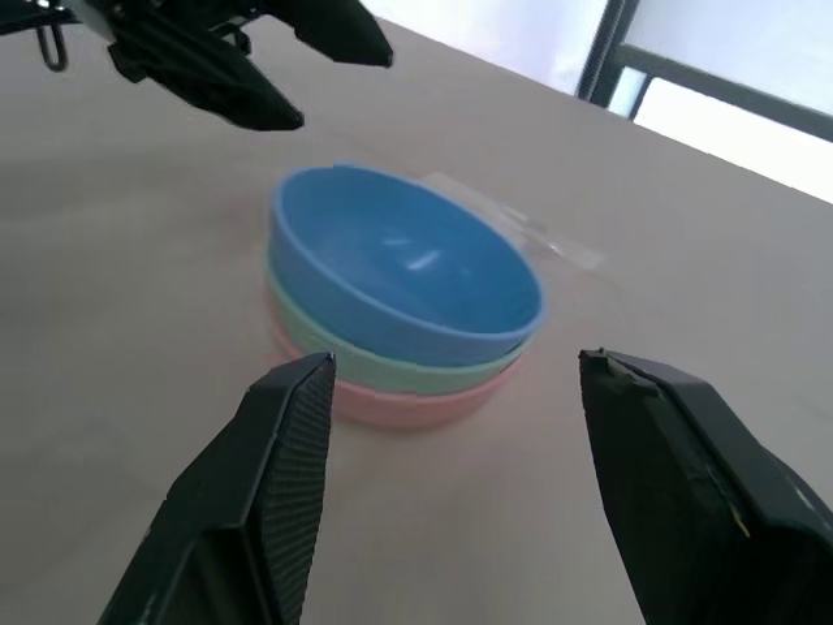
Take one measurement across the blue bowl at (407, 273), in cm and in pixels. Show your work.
Real size ≈ 12.4 cm
Opposite edges: (272, 219), (538, 326)
Size in the image = sqrt((538 - 272)^2 + (326 - 219)^2) = 287 px
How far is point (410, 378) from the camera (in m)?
0.22
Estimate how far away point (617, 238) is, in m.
0.45
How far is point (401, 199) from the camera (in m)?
0.30
